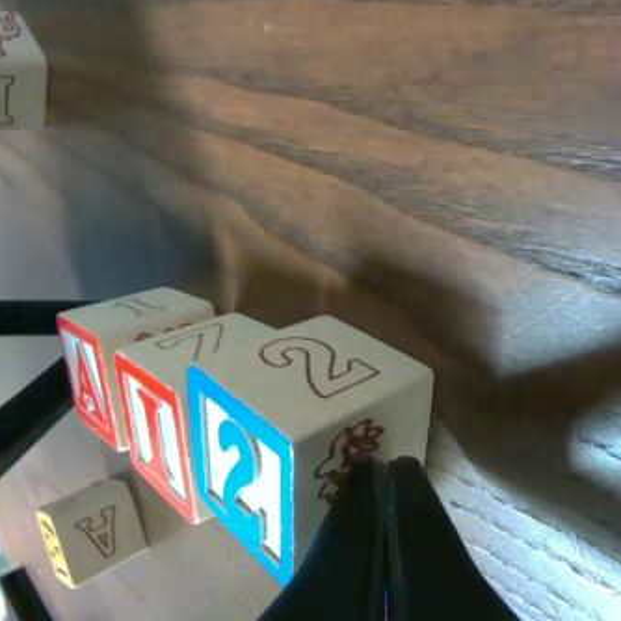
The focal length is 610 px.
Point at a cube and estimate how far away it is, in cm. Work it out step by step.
Location: (92, 530)
Opposite edges: (74, 492), (107, 567)
Span in the image = sqrt((107 - 74)**2 + (567 - 492)**2) = 82 px
Real span ~ 3.2 cm
Depth = focal length * real span / span in the image = 610 * 3.2 / 82 = 23.8 cm
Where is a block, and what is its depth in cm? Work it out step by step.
Location: (116, 322)
Opposite edges: (77, 406), (151, 291)
Span in the image = sqrt((151 - 77)**2 + (406 - 291)**2) = 137 px
Real span ~ 3.4 cm
Depth = focal length * real span / span in the image = 610 * 3.4 / 137 = 15.1 cm
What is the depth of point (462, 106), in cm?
8.5
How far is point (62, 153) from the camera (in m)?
0.206
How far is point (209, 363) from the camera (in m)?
0.098
